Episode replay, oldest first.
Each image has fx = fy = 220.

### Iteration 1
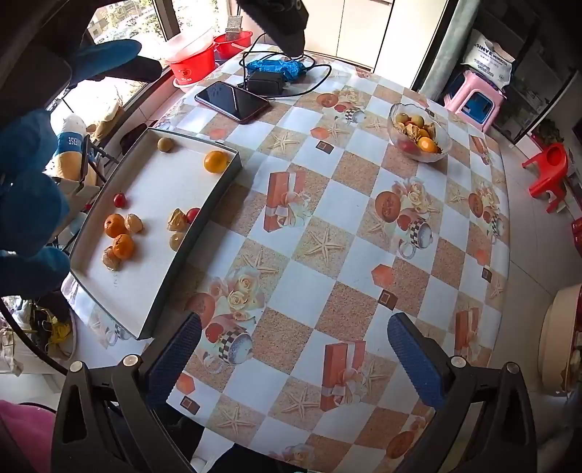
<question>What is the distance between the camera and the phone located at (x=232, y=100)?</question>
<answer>13.4 inches</answer>
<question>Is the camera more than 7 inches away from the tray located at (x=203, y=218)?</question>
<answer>yes</answer>
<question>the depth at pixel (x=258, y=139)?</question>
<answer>12.6 inches</answer>

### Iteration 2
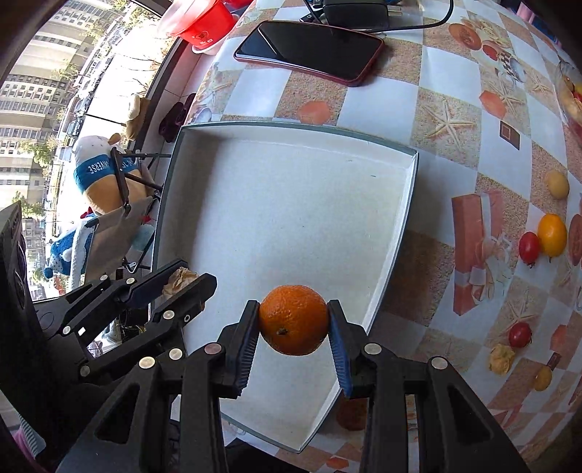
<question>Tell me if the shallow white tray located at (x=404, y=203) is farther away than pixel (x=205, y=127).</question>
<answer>no</answer>
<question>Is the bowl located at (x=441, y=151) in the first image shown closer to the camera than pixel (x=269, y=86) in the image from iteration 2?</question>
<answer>no</answer>
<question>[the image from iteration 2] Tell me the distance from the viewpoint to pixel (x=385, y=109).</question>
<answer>5.7 inches</answer>
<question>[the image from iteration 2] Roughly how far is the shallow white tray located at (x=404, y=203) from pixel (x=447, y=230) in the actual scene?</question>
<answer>1.7 inches</answer>
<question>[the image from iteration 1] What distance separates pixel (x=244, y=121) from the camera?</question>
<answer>12.9 inches</answer>
